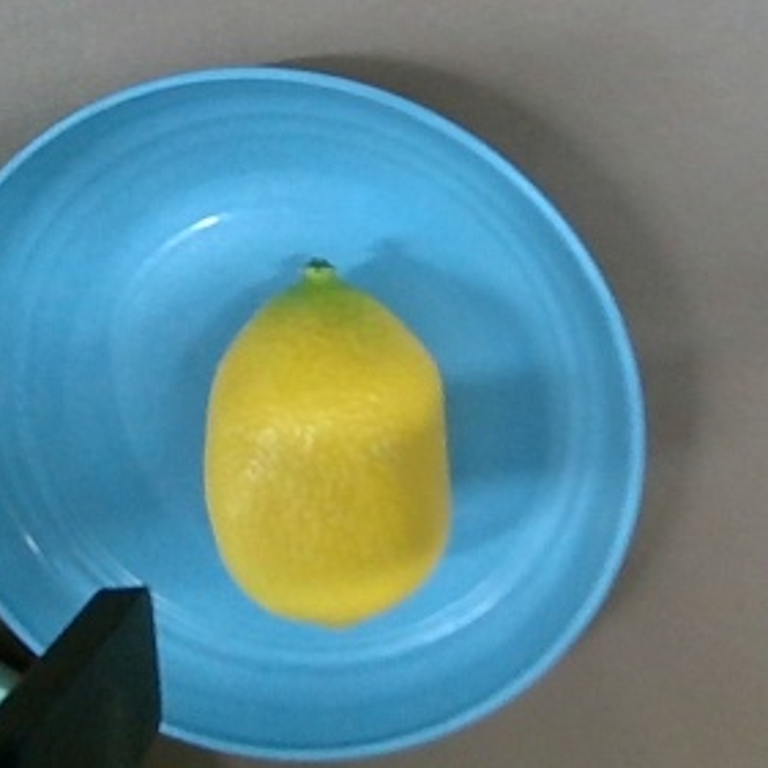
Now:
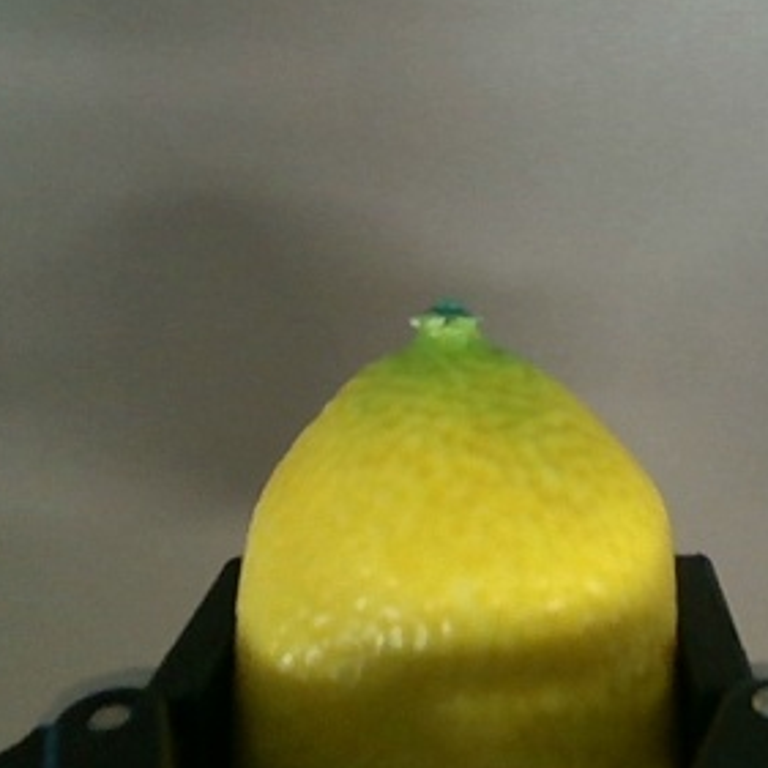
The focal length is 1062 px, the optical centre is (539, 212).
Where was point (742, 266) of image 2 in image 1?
out of view
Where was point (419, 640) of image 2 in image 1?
moved
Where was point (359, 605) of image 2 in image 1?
moved
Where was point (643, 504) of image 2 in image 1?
moved
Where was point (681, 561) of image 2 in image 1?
on the gripper
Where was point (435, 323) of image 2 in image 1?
moved
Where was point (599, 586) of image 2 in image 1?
moved
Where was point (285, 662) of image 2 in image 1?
moved
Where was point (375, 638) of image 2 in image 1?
moved
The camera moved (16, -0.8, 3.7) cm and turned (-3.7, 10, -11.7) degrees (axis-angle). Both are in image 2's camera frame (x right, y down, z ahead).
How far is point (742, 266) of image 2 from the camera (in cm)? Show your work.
Same point in image 1: out of view, so can't triangulate
Depth by eye: about 27.0 cm
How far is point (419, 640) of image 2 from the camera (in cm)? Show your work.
Same point in image 1: it moved, so can't triangulate
Depth by eye: about 11.0 cm
